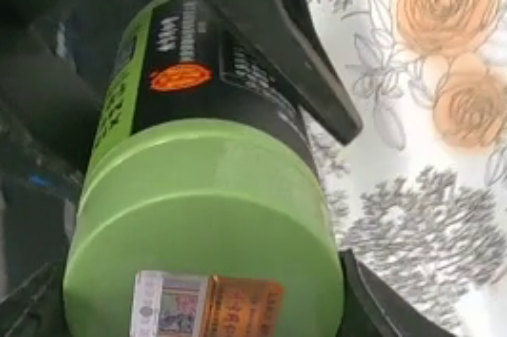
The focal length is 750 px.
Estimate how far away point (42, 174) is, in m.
0.17
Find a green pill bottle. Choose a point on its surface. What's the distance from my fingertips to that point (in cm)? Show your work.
Where the fingertips would meet: at (207, 276), depth ≈ 14.9 cm
Green pill bottle: at (202, 271), depth ≈ 12.5 cm
Ahead = object depth - fingertip depth = 12.5 - 14.9 = -2.4 cm
Right of the fingertips ≈ 0.0 cm
Down from the fingertips ≈ -0.4 cm
Total distance = sqrt(ahead^2 + right^2 + down^2) = sqrt((-2.4)^2 + 0.0^2 + (-0.4)^2) = 2.4 cm
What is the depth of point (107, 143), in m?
0.15
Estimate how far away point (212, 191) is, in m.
0.12
